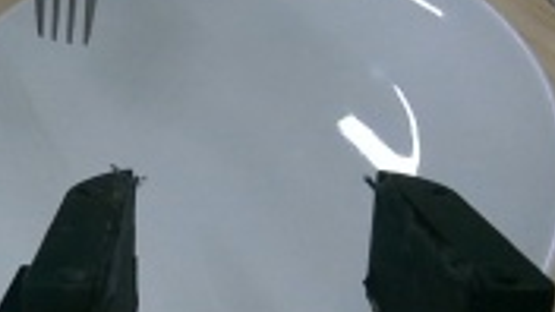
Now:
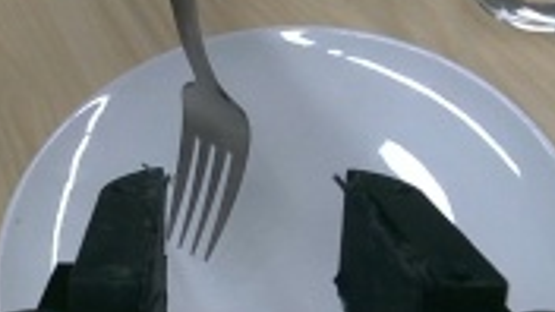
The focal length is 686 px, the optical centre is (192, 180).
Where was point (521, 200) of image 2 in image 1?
[471, 76]
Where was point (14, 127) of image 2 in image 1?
out of view
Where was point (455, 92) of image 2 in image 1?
out of view
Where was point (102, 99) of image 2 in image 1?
out of view
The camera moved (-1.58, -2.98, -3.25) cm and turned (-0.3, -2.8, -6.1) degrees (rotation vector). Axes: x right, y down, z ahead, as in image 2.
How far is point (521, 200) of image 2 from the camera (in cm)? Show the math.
Match in image 1: (471, 76)
Lens distortion: small
Corrected for the turn = (471, 76) rotated by (0.3, 2.8, 6.1) degrees = (521, 103)
Shift in y = 103 - 200 = -97 px
Pixels from centre = 103 - 180 = -77 px
Depth = (focal length * move down - pixels from centre * move ahead) / shift = (686 * (-2.98) - (-77) * (-3.25)) / (-97) = (-2044.28 - 250.25) / (-97) = -2294.53 / (-97) = 23.7 cm
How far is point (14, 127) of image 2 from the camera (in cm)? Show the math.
Match in image 1: out of view, so can't triangulate
Depth ~ 32.2 cm
